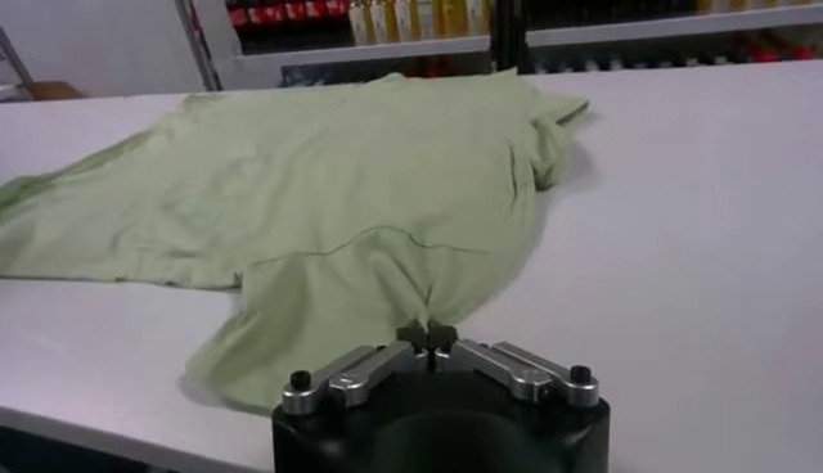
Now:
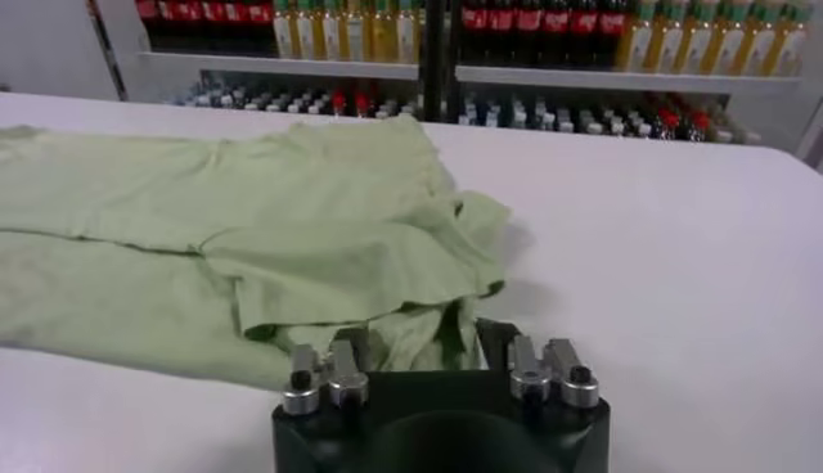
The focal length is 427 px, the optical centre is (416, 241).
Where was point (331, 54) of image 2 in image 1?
[403, 36]
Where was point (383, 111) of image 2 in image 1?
hidden
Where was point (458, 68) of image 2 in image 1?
[528, 34]
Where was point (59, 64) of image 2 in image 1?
[164, 80]
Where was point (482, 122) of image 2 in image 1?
hidden
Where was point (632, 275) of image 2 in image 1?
[726, 181]
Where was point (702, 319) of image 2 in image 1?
[800, 209]
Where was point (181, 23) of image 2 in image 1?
[268, 26]
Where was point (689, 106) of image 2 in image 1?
[789, 42]
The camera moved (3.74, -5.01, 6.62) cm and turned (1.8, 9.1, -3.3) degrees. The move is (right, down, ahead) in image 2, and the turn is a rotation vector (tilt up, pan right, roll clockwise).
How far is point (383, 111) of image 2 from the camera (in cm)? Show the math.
In image 1: hidden, so can't triangulate
Estimated depth ≈ 134.4 cm
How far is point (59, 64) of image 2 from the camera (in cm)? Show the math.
In image 1: (164, 80)
Lens distortion: small
Without the rotation = (164, 80) rotated by (-1.8, -9.1, 3.3) degrees = (77, 60)
Parallax in x = 77 − 59 = 18 px
Pixels from centre = 77 − 416 = -339 px
Depth = (focal length × move right − pixels from centre × move ahead) / parallax = (427 × 3.74 − (-339) × 6.62) / 18 = (1596.98 − (-2244.18)) / 18 = 3841.16 / 18 = 213.4 cm
